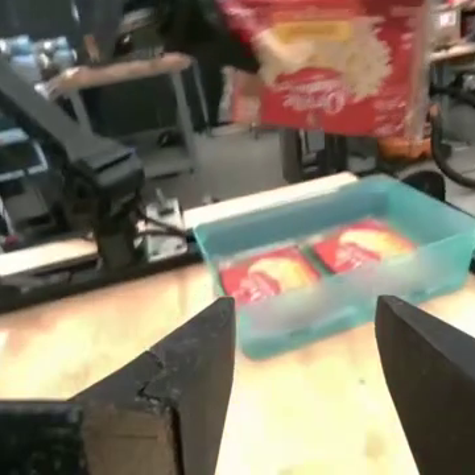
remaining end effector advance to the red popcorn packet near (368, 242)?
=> ~35.3 cm
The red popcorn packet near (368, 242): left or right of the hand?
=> right
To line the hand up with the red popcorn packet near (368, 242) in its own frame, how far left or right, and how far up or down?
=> right 10.7 cm / down 11.5 cm
